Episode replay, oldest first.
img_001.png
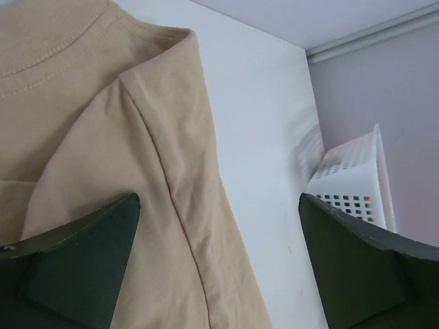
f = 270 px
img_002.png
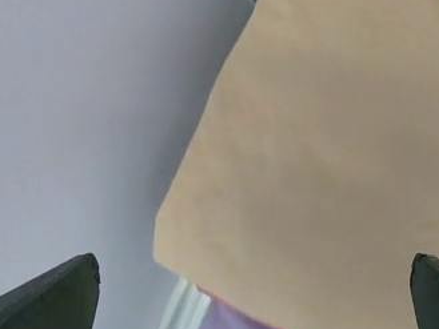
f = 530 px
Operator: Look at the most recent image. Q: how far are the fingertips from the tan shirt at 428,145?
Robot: I'd put it at 18.2 cm.
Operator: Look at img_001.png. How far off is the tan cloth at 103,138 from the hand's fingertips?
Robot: Close to 7.1 cm.
